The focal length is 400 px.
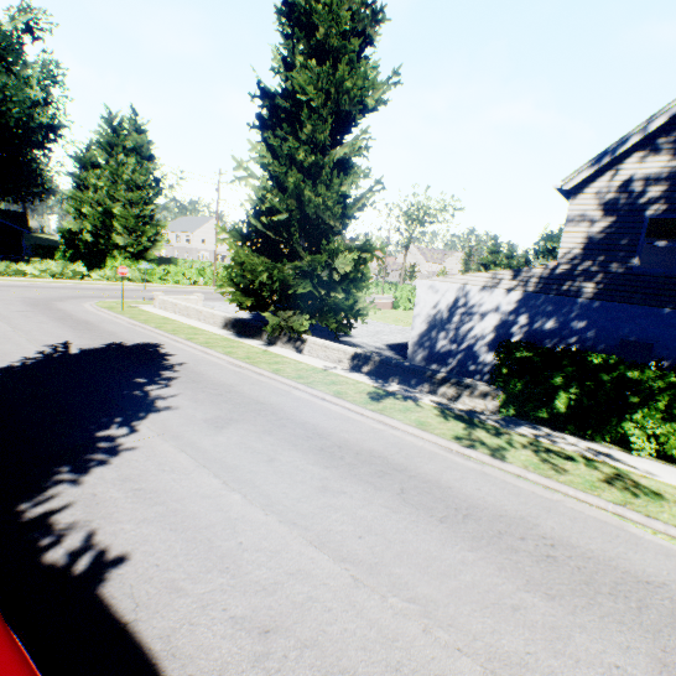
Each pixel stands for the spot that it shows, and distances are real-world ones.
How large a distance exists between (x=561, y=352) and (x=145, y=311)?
65.9 feet

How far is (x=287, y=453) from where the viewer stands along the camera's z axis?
755 cm

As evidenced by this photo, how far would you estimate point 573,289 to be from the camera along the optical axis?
40.8ft

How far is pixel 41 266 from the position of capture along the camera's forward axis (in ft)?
106

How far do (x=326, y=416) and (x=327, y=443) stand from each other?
1539 millimetres

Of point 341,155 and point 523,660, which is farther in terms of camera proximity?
point 341,155

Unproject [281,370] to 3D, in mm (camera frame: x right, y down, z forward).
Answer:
(-1807, 1078, 12927)

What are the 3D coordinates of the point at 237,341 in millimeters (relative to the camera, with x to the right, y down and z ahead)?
(-4204, 146, 16787)

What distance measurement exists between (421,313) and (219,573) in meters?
13.0

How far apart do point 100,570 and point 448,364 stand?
13.1 metres

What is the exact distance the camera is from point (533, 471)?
7.61 m

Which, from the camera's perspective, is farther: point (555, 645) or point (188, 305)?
point (188, 305)

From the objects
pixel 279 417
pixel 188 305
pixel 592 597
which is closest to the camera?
pixel 592 597

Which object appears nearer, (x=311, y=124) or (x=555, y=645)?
(x=555, y=645)

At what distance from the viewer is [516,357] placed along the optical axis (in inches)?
421

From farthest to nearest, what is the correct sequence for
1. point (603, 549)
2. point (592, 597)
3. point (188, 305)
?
point (188, 305) → point (603, 549) → point (592, 597)

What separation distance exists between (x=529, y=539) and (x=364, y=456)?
316 cm

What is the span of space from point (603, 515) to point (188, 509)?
667cm

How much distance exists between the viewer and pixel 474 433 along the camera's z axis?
30.3ft

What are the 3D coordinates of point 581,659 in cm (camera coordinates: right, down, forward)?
(244, 322, 384)

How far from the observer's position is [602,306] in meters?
11.9

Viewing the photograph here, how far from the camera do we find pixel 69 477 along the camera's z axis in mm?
6122

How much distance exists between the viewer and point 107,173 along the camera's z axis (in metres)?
48.5
